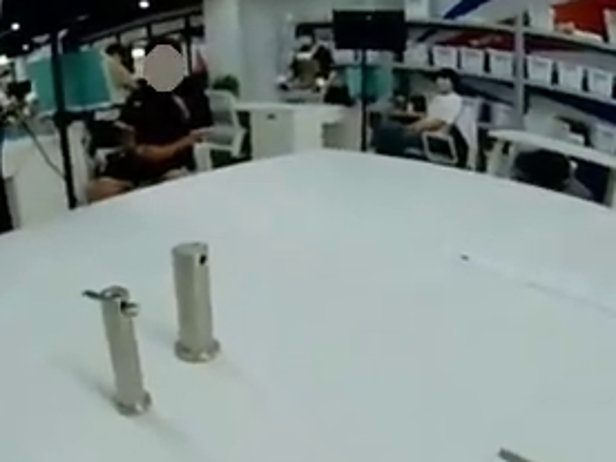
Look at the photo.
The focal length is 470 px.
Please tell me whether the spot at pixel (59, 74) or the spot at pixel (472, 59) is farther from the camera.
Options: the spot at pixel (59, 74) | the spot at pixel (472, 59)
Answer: the spot at pixel (472, 59)
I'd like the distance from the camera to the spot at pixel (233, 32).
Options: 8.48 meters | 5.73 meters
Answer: 5.73 meters
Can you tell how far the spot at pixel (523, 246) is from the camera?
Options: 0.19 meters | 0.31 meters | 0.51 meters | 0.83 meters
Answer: 0.51 meters
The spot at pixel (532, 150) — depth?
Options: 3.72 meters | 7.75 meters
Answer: 3.72 meters
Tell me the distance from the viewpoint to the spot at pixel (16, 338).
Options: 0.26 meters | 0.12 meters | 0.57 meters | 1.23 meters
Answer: 0.26 meters
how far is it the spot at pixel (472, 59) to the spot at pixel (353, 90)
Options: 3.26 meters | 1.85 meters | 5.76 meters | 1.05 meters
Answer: 1.85 meters
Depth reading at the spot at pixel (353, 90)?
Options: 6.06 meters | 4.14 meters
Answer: 4.14 meters
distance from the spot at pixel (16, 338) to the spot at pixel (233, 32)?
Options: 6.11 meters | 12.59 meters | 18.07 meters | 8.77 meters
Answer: 6.11 meters
